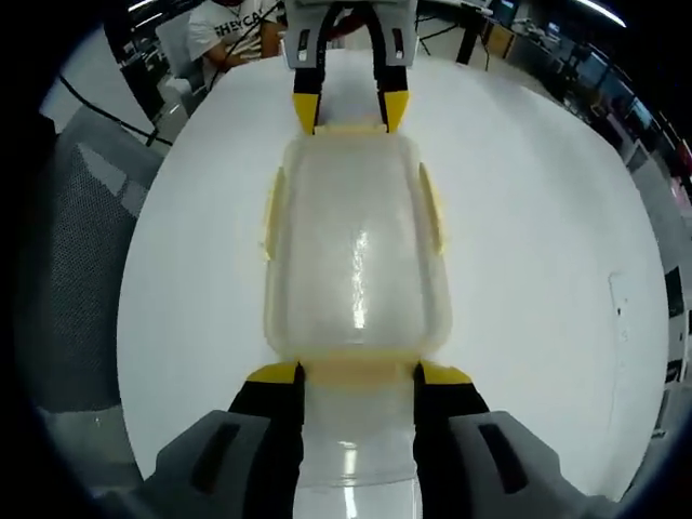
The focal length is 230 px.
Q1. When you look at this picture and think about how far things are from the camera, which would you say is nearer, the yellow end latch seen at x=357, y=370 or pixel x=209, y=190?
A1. The yellow end latch seen at x=357, y=370.

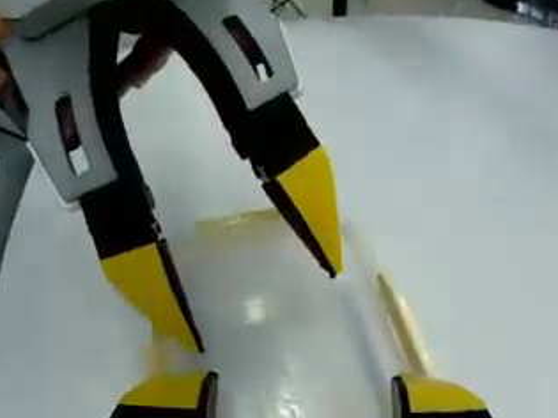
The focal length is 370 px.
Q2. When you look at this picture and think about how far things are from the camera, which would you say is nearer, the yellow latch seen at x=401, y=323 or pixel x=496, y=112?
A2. The yellow latch seen at x=401, y=323.

